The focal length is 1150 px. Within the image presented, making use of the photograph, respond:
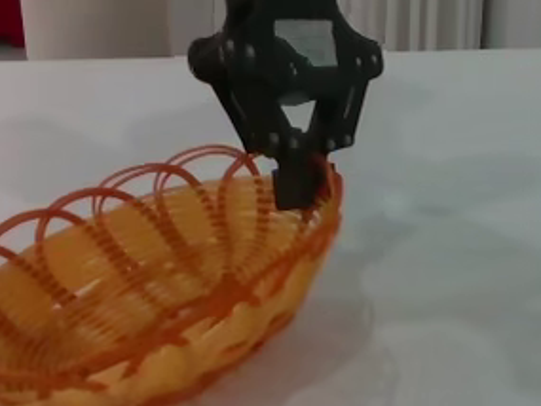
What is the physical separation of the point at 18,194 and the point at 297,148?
20.6 cm

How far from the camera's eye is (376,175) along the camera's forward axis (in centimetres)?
64.8

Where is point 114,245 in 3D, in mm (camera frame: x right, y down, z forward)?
(-67, 19, 507)

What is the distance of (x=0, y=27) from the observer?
3.482 metres

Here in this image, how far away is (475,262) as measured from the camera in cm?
54.7

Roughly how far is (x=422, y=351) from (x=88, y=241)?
15.0 cm

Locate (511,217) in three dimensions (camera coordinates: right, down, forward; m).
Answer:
(0.126, 0.007, 0.593)

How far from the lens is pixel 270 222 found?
512 millimetres

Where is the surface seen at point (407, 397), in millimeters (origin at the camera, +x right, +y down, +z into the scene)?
(53, 76, 441)

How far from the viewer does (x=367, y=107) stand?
75.3 cm

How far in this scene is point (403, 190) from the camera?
628mm

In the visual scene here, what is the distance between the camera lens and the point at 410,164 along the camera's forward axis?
66.3 centimetres

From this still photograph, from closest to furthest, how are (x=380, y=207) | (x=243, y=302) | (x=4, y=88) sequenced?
(x=243, y=302) < (x=380, y=207) < (x=4, y=88)

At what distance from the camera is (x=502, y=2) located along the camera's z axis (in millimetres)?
1860

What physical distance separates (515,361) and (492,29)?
1.529 metres

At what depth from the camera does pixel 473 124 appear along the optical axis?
724mm

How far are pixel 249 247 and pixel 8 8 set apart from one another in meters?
3.085

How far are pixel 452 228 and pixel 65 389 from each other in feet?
0.827

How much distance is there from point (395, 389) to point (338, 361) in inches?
1.20

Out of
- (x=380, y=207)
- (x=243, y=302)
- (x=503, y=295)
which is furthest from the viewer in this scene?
(x=380, y=207)

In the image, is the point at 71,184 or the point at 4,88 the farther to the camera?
the point at 4,88

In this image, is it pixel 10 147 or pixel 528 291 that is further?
pixel 10 147
